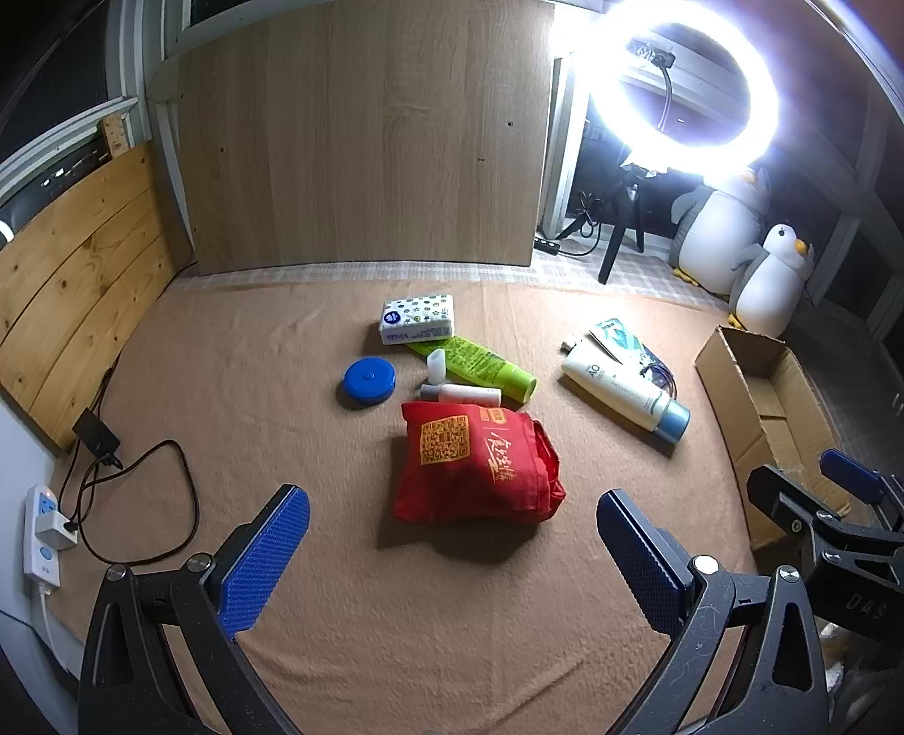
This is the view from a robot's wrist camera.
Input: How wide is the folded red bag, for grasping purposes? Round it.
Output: 12 cm
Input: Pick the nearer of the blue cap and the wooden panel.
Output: the blue cap
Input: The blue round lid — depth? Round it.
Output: 32 cm
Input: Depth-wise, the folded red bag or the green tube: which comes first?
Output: the folded red bag
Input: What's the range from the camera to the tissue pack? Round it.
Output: 35 cm
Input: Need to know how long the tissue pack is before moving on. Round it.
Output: 8 cm
